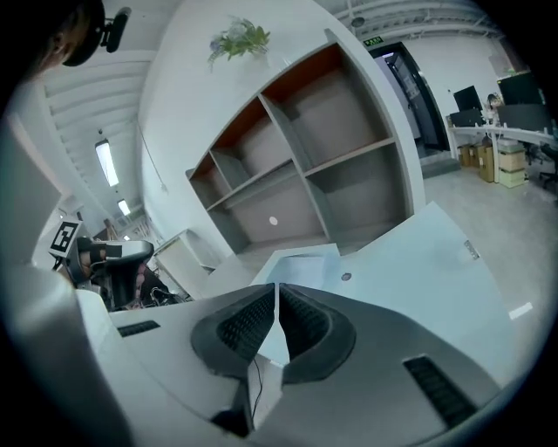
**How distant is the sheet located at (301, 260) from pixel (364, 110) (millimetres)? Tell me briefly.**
About 510 mm apart.

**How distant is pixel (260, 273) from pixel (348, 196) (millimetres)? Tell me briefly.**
About 410 mm apart.

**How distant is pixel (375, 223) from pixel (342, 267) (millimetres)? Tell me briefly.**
About 243 mm apart.

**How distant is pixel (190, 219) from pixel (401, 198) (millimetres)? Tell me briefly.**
About 1664 mm apart.

